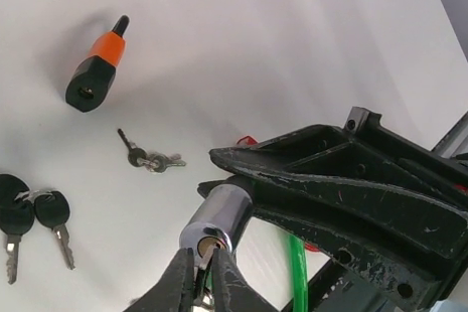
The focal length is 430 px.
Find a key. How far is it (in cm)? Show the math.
Location: (50, 203)
Edges: (46, 194), (74, 265)
Apparent size = sqrt((74 - 46)^2 + (265 - 194)^2) = 76 px
Real size ≈ 5.1 cm
Distance from the camera = focal length * real size / apparent size = 430 * 5.1 / 76 = 28.9 cm
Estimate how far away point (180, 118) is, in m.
0.356
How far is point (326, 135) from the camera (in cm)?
24.5
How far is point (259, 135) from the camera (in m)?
0.400
